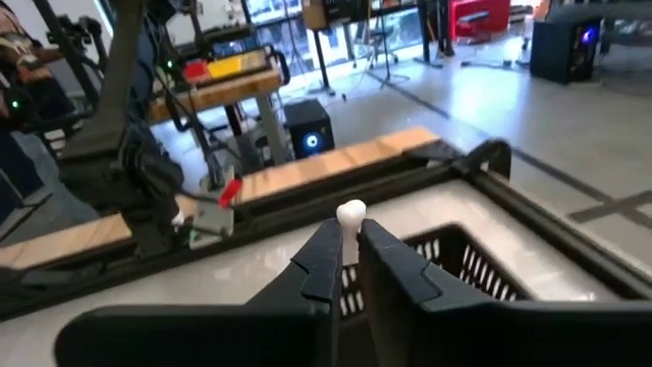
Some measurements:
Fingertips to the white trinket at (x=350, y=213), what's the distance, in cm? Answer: 0.8 cm.
